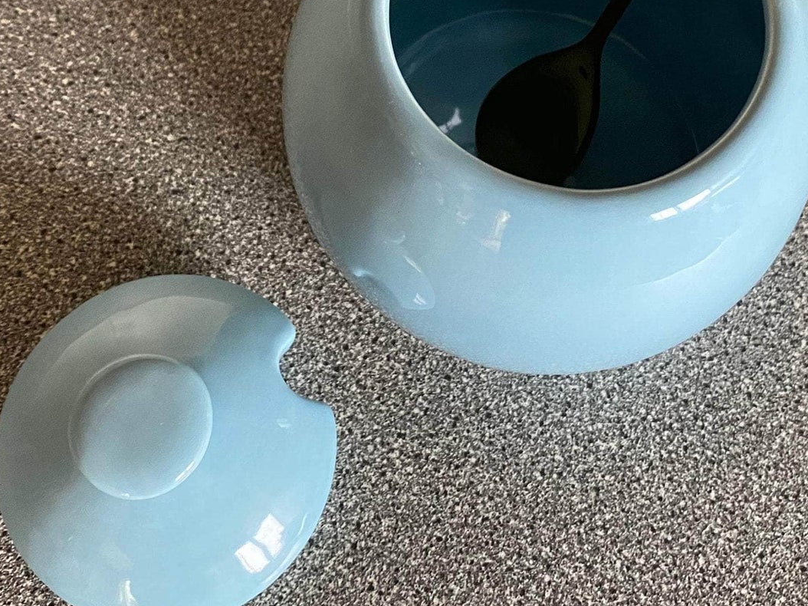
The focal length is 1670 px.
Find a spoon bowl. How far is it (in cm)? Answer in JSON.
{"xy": [542, 115], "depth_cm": 36.1}
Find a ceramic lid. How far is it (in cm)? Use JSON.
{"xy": [160, 452], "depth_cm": 31.8}
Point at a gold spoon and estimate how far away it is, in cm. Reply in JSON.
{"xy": [568, 77], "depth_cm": 35.4}
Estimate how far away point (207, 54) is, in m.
0.402
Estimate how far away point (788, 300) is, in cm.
39.2
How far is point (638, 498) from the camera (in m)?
0.374
